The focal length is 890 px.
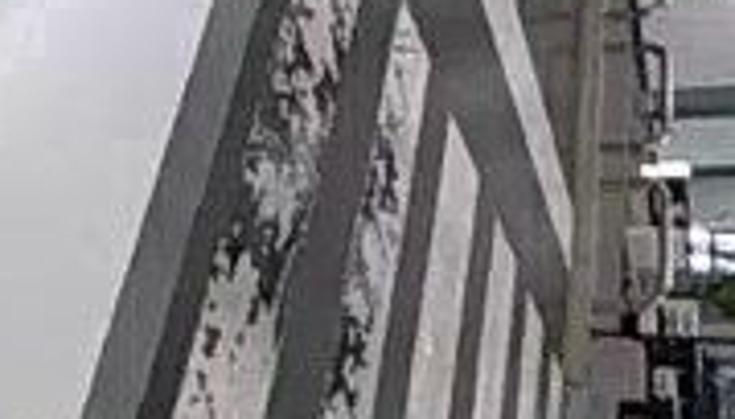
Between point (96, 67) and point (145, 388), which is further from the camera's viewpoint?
point (145, 388)

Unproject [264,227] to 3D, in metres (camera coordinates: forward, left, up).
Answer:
(2.257, 0.263, -0.045)

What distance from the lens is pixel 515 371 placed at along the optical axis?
199.37 inches

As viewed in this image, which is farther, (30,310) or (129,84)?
(129,84)

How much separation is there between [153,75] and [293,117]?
6.254 ft

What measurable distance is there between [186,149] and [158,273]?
0.917 feet

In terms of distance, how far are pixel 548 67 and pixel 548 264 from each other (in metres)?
1.40

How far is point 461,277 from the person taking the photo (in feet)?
13.26

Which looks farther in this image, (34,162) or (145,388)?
(145,388)

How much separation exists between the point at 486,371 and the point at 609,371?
8.240 ft

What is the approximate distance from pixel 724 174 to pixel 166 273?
925.2cm

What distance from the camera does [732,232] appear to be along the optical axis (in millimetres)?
9899

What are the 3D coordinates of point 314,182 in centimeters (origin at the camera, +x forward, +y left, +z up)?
(253.5, 15.5, 7.8)

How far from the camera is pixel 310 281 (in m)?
2.51

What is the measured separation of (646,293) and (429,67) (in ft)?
13.36

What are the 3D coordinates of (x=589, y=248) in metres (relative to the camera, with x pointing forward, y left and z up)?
(6.700, -1.634, -0.284)

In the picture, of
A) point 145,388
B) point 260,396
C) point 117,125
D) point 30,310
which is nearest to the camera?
point 30,310

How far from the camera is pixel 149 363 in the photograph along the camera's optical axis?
1775mm

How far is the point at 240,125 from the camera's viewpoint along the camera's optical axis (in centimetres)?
213.4

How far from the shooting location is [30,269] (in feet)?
1.37

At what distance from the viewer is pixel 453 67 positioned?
3957 millimetres

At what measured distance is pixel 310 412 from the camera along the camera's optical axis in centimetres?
249.7

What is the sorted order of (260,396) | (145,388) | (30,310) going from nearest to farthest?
(30,310) → (145,388) → (260,396)
